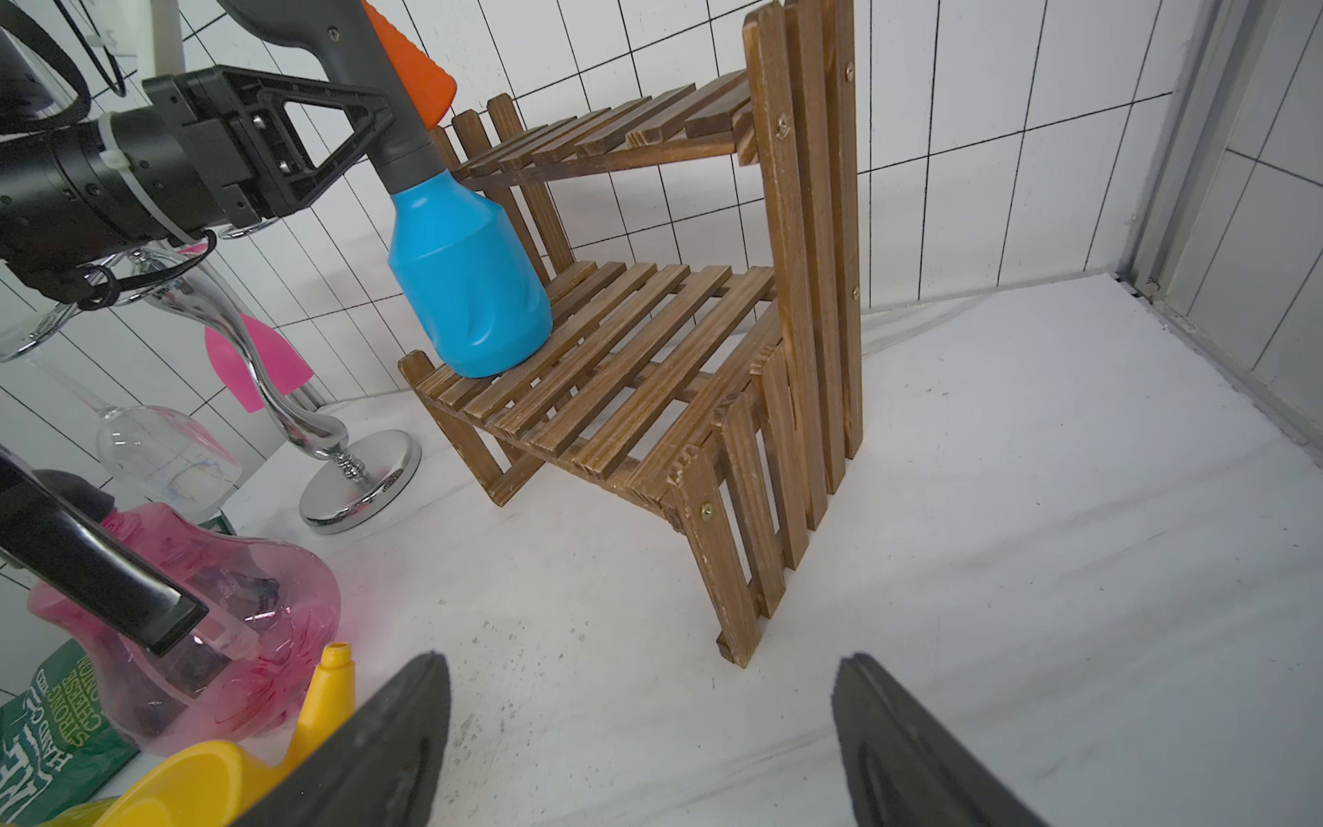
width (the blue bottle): 8.5 cm
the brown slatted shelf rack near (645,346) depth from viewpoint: 32.9 cm
